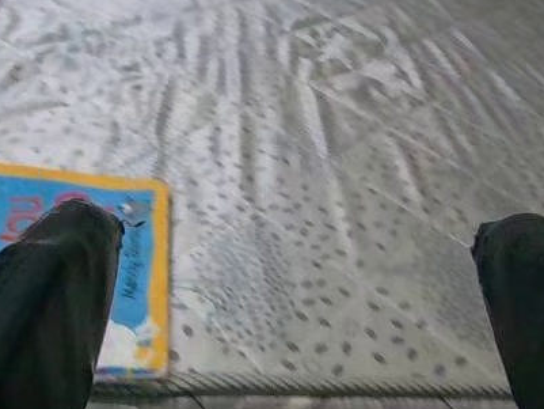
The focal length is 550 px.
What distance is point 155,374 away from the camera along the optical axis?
0.937 feet

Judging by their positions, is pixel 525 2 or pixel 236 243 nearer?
pixel 236 243

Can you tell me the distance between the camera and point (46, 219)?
3.35 inches

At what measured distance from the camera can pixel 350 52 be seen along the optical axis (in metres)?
0.67

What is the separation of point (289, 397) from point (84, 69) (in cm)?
36.4

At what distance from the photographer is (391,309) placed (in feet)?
1.19

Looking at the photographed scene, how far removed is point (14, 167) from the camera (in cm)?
38.2

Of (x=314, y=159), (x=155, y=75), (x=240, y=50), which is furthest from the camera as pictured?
(x=240, y=50)

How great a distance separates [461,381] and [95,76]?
0.40m

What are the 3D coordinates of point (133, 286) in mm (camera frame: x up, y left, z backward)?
(-48, 82, -325)

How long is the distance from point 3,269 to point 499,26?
945 millimetres

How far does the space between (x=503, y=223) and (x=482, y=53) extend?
2.436 ft

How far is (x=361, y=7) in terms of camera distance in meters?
0.80

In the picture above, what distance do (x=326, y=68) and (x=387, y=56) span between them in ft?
0.35

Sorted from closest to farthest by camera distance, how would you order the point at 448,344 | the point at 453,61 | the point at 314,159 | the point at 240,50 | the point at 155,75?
the point at 448,344 → the point at 314,159 → the point at 155,75 → the point at 240,50 → the point at 453,61

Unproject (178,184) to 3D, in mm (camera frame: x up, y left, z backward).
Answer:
(15, 70, -416)

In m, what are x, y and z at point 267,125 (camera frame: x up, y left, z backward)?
(0.072, 0.003, -0.502)

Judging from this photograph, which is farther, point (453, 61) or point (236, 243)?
point (453, 61)

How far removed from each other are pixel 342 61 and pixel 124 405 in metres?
0.48

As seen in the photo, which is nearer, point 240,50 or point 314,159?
point 314,159

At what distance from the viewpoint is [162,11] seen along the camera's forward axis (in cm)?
64.8

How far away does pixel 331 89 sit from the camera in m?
0.58

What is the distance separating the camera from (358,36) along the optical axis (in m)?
0.71
